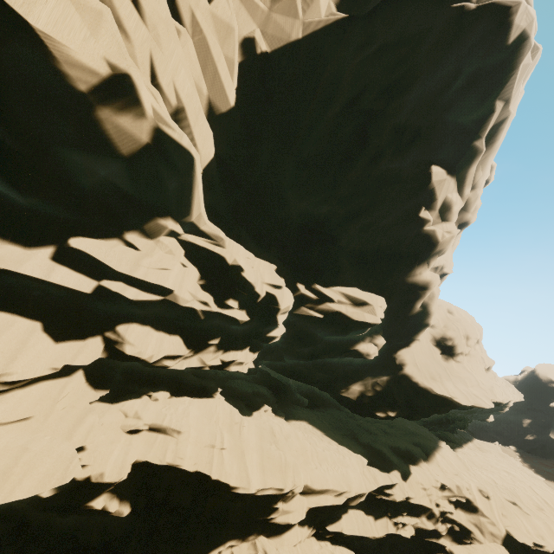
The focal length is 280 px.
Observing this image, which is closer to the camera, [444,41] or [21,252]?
[21,252]

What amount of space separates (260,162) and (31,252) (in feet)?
41.6

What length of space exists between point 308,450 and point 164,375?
33.3 ft

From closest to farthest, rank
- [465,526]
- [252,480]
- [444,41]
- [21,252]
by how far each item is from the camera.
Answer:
[21,252]
[252,480]
[444,41]
[465,526]

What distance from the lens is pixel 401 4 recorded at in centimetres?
1512

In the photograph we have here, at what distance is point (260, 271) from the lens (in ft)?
50.7

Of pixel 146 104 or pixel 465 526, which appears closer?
pixel 146 104

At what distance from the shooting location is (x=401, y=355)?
24000 mm

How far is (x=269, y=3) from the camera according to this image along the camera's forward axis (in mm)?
13109

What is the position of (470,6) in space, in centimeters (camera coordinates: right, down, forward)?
(1045, -1461, 1496)

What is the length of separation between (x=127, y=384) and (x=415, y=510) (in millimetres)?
20493

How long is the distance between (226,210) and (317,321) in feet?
30.7

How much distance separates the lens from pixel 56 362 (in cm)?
860

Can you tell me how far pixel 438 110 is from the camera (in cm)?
1798

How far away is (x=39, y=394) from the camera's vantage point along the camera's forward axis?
8477mm

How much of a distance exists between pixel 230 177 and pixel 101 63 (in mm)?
9804

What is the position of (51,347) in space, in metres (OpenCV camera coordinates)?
(-7.12, 2.23, 8.75)

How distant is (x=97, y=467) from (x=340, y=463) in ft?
46.3

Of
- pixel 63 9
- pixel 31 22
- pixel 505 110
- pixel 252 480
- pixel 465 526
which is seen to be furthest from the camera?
pixel 505 110

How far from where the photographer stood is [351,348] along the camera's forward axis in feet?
69.9

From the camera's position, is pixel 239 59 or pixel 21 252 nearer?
pixel 21 252

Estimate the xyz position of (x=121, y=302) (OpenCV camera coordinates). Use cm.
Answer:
(-565, 93, 1008)

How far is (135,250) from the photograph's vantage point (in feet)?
34.4
